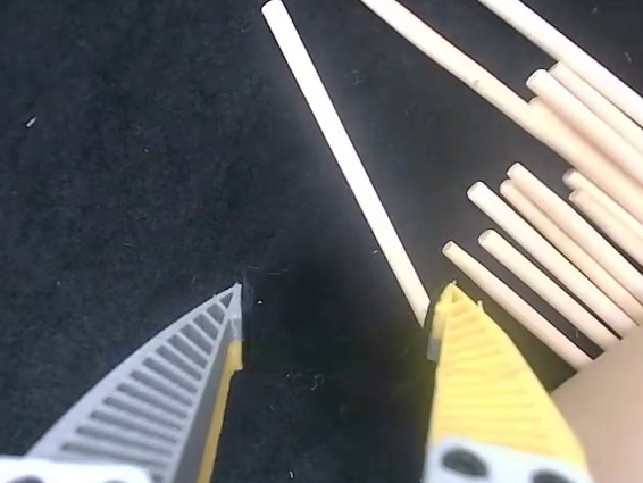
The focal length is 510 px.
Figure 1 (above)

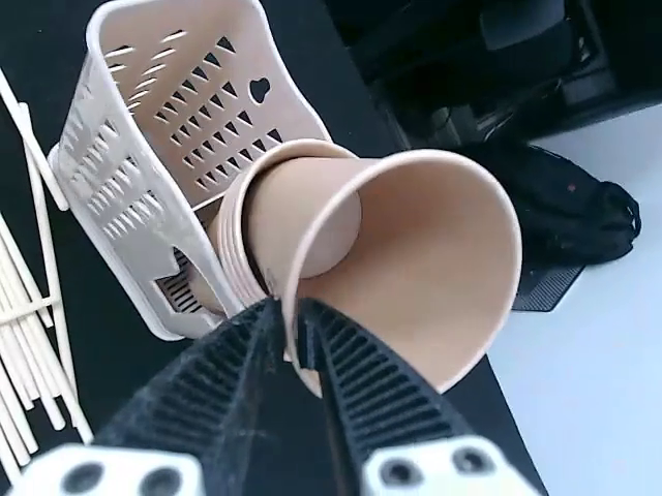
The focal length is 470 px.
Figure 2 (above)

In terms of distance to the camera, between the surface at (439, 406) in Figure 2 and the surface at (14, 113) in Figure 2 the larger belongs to the surface at (14, 113) in Figure 2.
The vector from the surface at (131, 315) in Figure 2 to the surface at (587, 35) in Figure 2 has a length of 1.223 m.
